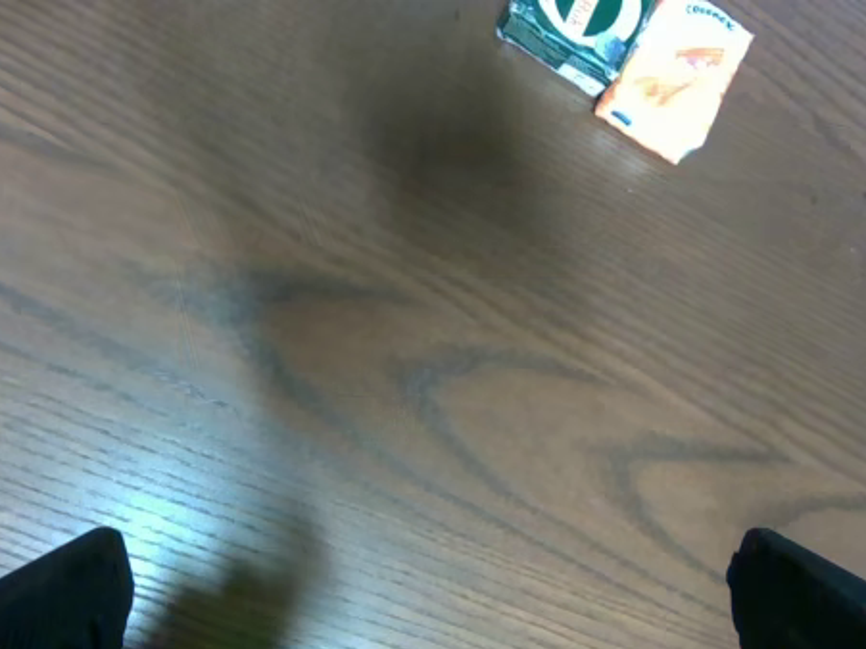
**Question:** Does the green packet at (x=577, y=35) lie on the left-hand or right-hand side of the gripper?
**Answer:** Right.

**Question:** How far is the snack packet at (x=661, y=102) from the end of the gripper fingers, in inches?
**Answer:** 10.9 in.

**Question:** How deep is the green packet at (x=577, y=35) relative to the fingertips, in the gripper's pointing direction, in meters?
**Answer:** 0.256 m.

